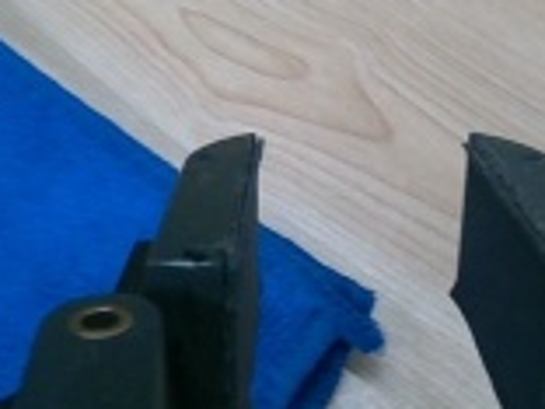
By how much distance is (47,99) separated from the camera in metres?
0.164

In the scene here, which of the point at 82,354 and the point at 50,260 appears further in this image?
the point at 50,260

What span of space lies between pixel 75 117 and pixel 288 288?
0.059 meters

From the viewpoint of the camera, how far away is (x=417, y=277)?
0.154 m

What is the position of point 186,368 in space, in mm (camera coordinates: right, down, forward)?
(-8, 16, 78)

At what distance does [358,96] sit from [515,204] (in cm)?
9.2

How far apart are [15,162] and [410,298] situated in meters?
0.090

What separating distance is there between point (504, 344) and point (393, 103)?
93 millimetres

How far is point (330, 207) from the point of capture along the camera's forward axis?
6.37 inches

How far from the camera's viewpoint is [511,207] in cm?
8.3

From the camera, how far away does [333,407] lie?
14.5 centimetres

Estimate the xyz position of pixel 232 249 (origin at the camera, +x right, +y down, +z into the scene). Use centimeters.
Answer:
(-0.4, 0.4, 7.7)

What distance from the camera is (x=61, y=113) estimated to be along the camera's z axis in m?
0.163

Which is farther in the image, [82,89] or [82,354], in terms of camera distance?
[82,89]

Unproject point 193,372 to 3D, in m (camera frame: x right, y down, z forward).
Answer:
(-0.008, 0.017, 0.078)

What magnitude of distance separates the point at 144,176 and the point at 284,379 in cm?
5.2

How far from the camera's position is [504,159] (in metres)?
0.093

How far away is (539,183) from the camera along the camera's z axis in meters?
0.087

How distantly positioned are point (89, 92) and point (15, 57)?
1.9 cm

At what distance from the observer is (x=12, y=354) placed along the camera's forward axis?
5.96 inches
